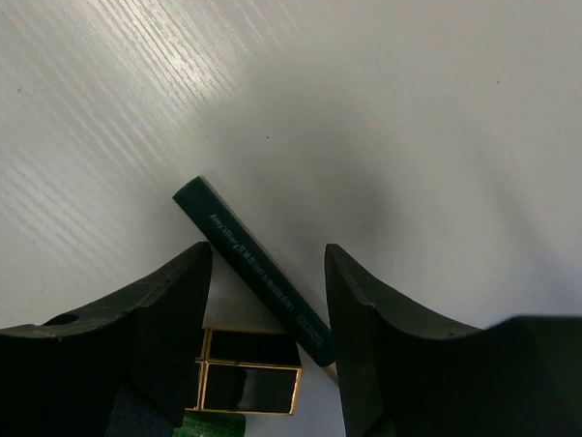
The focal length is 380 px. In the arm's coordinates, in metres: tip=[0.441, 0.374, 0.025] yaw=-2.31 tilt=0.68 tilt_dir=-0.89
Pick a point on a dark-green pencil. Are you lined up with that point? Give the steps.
Dark-green pencil: at (249, 262)
Spot straight below the gripper: (266, 250)
Error right in the image ≈ -0.006 m
Error up in the image ≈ -0.002 m
Image right, in the arm's axes = (cos(yaw), sin(yaw)) = (cos(-2.31), sin(-2.31)) = (-0.674, -0.739)
Image up, in the arm's axes = (-sin(yaw), cos(yaw)) = (0.739, -0.674)
Move = error right × image right + error up × image up = -0.006 × (-0.674, -0.739) + (-0.002) × (0.739, -0.674) = (0.003, 0.006) m
New position = tip + move = (0.441, 0.374) + (0.003, 0.006) = (0.444, 0.380) m
Length of the move = √(0.003² + 0.006²) = 0.007 m
Lined up (within 0.02 m)? 0.007 < 0.02, so yes
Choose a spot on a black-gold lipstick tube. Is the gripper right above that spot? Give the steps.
Black-gold lipstick tube: at (247, 383)
Spot straight below the gripper: (266, 250)
Error right in the image ≈ -0.008 m
Error up in the image ≈ -0.046 m
Image right, in the arm's axes = (cos(yaw), sin(yaw)) = (cos(-2.31), sin(-2.31)) = (-0.674, -0.739)
Image up, in the arm's axes = (-sin(yaw), cos(yaw)) = (0.739, -0.674)
Move = error right × image right + error up × image up = -0.008 × (-0.674, -0.739) + (-0.046) × (0.739, -0.674) = (-0.029, 0.037) m
New position = tip + move = (0.441, 0.374) + (-0.029, 0.037) = (0.412, 0.411) m
Length of the move = √((-0.029)² + 0.037²) = 0.047 m
Lined up (within 0.02 m)? 0.047 ≥ 0.02, so no
